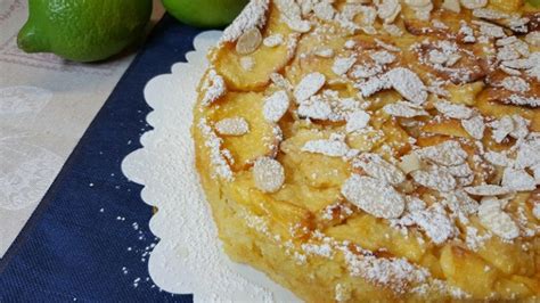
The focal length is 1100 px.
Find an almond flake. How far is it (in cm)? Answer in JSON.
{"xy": [374, 196], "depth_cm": 34.0}
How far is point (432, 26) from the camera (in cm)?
41.6
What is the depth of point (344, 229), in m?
0.34
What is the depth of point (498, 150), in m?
0.37
